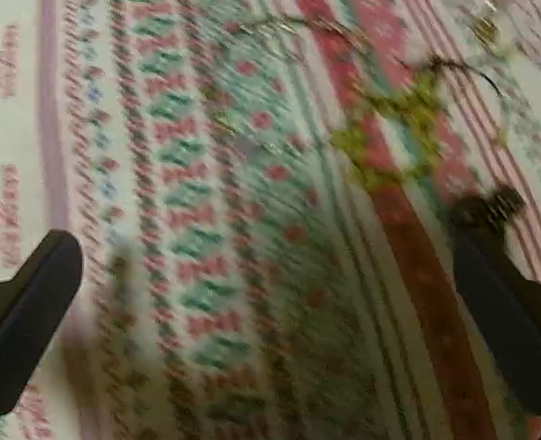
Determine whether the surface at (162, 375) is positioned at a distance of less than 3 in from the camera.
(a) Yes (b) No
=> b
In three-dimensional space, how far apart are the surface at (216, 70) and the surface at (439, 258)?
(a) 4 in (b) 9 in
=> a
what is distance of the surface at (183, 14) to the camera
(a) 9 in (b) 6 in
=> b
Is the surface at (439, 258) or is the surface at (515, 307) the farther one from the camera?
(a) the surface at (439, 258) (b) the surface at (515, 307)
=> a
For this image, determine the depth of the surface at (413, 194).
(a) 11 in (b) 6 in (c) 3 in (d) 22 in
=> b
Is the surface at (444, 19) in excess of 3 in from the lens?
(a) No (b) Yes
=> b
